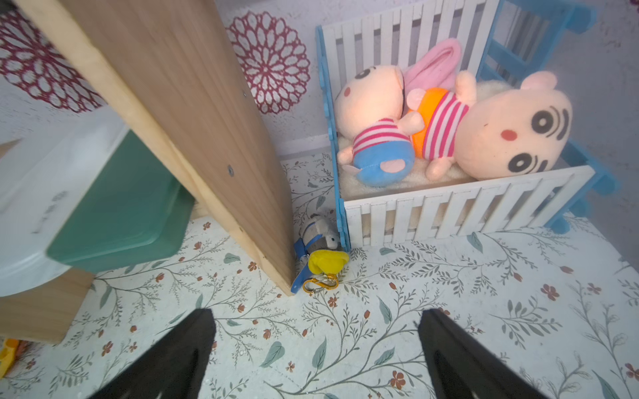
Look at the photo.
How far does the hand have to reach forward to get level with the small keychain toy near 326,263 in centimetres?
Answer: 17.0 centimeters
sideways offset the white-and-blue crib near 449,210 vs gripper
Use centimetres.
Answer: Right by 16.6 centimeters
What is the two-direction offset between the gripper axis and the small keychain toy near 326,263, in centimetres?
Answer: Right by 1.1 centimeters, down by 12.4 centimeters
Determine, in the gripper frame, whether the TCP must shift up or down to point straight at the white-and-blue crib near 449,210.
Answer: Down
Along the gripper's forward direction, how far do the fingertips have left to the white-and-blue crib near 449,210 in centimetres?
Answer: 18.2 centimeters
